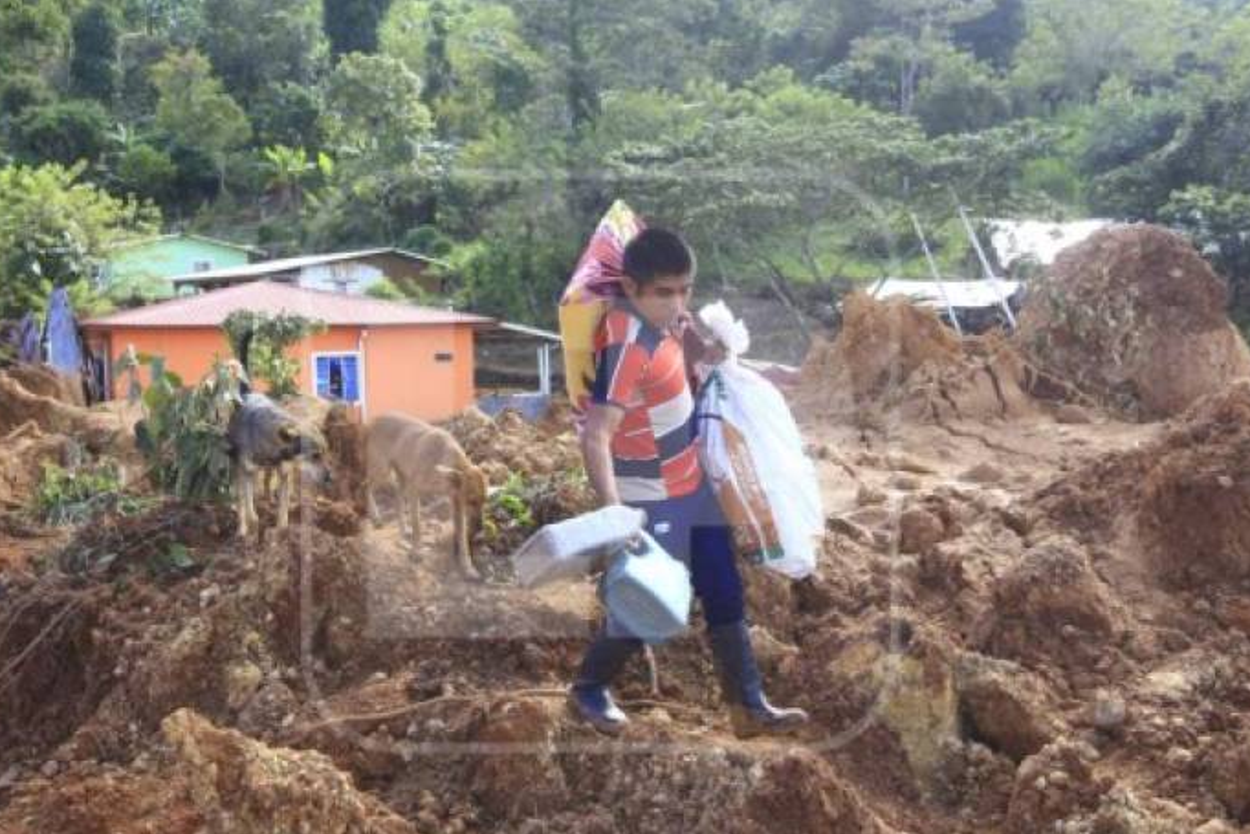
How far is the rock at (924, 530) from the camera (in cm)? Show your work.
Edges: (899, 531), (948, 531)
Physical size ≈ 24.7 cm
Size in pixels = 948 - 899 = 49 px
Focal length ≈ 1340 px
Distance = focal length * physical size / size in pixels = 1340 * 24.7 / 49 = 675.5 cm
